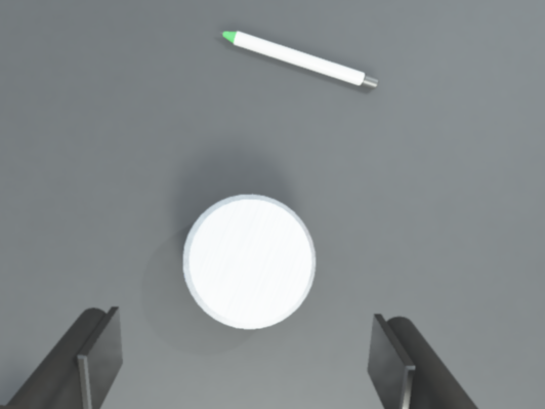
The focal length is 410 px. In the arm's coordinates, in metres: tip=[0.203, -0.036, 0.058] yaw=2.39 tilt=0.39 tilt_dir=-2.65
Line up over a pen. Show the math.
Pen: at (301, 59)
Where the gripper would land: (216, 297)
Error right in the picture ≈ 0.060 m
Error up in the picture ≈ 0.171 m
Picture right, in the arm's axes = (cos(yaw), sin(yaw)) = (cos(2.39), sin(2.39)) = (-0.731, 0.683)
Picture up, in the arm's axes = (-sin(yaw), cos(yaw)) = (-0.683, -0.731)
Move = error right × picture right + error up × picture up = 0.060 × (-0.731, 0.683) + 0.171 × (-0.683, -0.731) = (-0.161, -0.084) m
Goal = tip + move = (0.203, -0.036) + (-0.161, -0.084) = (0.042, -0.120) m
Length of the move = √((-0.161)² + (-0.084)²) = 0.182 m
Already lined up (within 0.02 m)? 0.182 ≥ 0.02, so no
